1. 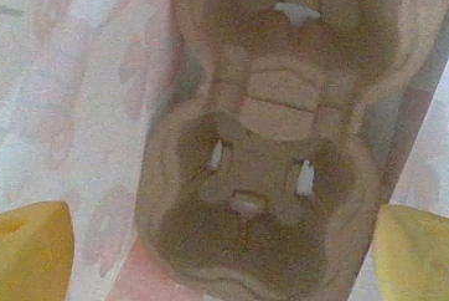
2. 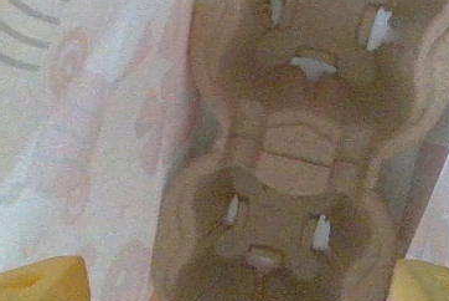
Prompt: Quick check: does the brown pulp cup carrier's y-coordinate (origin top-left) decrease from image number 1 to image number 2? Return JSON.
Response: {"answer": "no"}

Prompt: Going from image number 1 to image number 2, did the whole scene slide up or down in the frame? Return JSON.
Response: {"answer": "down"}

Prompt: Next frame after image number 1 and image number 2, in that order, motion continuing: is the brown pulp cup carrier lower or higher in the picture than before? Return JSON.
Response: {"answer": "lower"}

